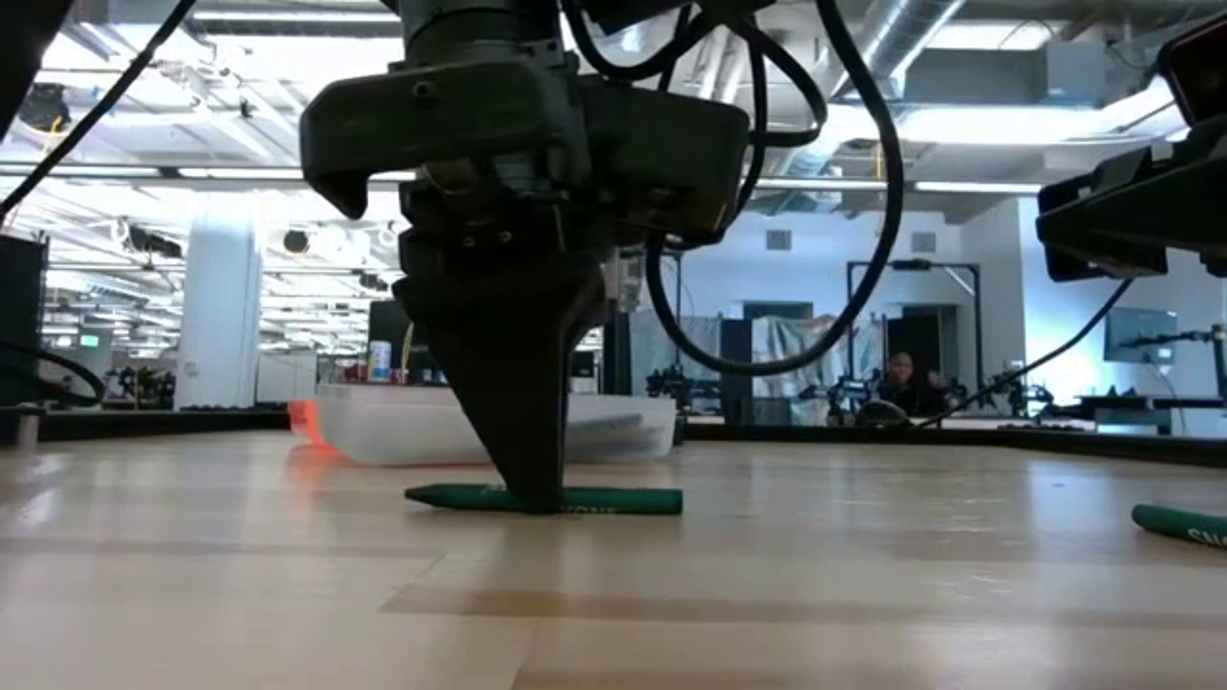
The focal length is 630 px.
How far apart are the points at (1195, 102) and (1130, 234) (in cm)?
10.7
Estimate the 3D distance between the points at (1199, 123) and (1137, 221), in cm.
10.1
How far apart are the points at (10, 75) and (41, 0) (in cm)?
4.6
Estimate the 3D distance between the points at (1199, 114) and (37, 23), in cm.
60.0
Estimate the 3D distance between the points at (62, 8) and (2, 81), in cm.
5.3
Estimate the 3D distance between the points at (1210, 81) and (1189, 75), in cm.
0.9
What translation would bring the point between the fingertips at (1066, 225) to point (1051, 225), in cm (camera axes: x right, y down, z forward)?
0.1, -0.2, 1.1
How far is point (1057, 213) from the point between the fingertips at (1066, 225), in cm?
1.4
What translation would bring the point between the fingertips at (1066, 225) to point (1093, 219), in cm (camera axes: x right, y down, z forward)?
0.0, 0.0, -1.4
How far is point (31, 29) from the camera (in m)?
0.35
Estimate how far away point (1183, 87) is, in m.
0.29
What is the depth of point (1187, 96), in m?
0.29
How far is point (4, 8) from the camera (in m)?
0.33
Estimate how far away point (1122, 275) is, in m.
0.30
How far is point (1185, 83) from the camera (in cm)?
28.9
